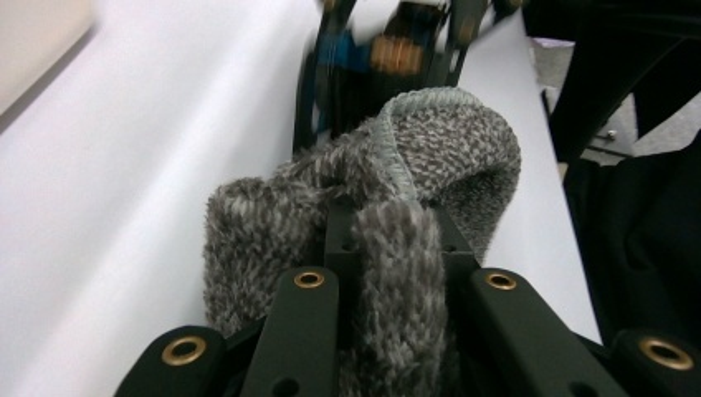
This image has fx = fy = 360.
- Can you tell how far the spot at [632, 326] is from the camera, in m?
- 0.236 metres.
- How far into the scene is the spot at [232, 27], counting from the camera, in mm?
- It's roughly 275 millimetres from the lens.
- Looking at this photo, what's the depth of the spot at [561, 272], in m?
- It's roughly 0.187 metres from the lens.
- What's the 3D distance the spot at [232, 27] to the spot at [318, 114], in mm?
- Straight line: 180 millimetres.
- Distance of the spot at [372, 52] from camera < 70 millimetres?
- No
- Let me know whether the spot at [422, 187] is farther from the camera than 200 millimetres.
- No
